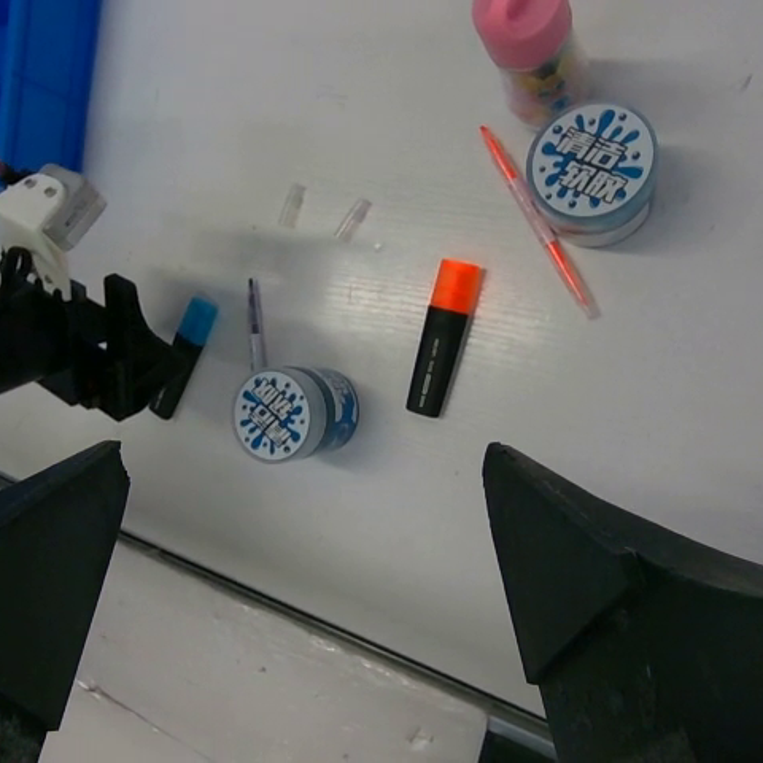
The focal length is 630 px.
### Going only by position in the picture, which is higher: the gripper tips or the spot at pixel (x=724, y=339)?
The spot at pixel (x=724, y=339).

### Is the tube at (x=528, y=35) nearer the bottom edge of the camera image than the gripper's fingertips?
No.

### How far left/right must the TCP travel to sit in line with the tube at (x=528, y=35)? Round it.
Right by 10 cm.

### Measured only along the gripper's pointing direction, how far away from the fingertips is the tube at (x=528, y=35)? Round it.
About 22 cm.

